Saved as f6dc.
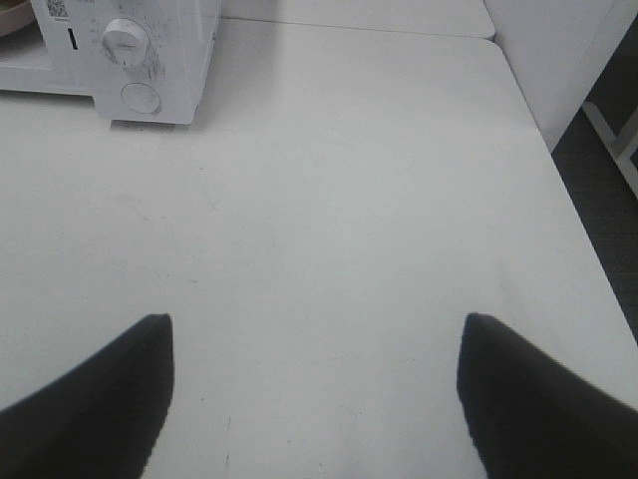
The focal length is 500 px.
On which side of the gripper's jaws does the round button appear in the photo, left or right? left
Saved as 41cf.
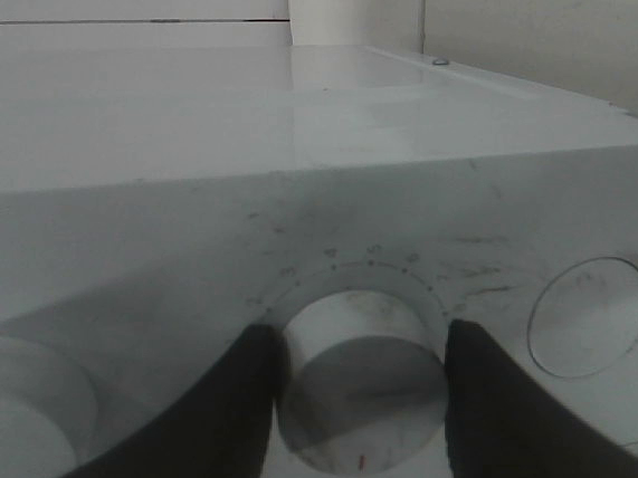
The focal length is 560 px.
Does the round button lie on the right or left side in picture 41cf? right
